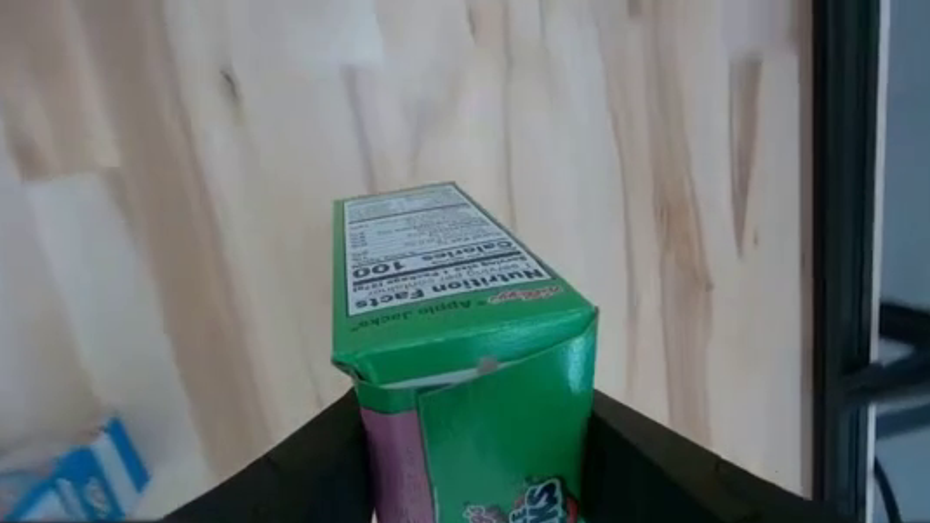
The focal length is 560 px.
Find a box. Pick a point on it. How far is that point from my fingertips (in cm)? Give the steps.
Where the fingertips would meet: pixel (473, 412), depth: about 10.9 cm
Box: pixel (461, 322), depth: about 8.4 cm
Ahead = object depth - fingertip depth = 8.4 - 10.9 = -2.5 cm
Right of the fingertips: about -0.4 cm
Down from the fingertips: about -1.8 cm
Total distance = sqrt(ahead^2 + right^2 + down^2) = sqrt((-2.5)^2 + (-0.4)^2 + (-1.8)^2) = 3.1 cm
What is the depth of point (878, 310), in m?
0.337
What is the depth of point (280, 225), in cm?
27.7
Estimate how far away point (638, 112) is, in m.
0.294
